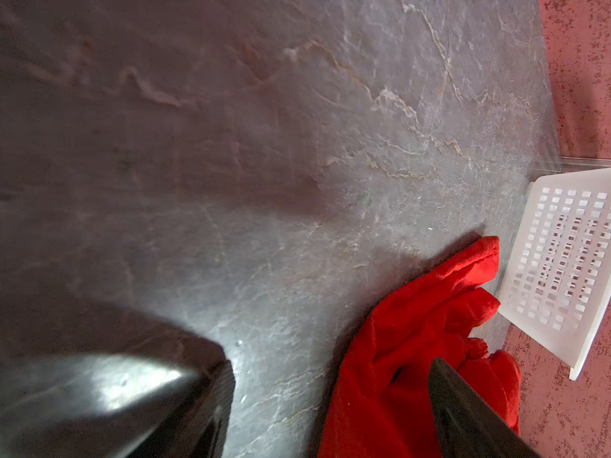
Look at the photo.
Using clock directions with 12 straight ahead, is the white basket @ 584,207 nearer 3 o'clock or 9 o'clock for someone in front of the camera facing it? 9 o'clock
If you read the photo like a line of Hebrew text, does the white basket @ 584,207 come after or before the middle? before
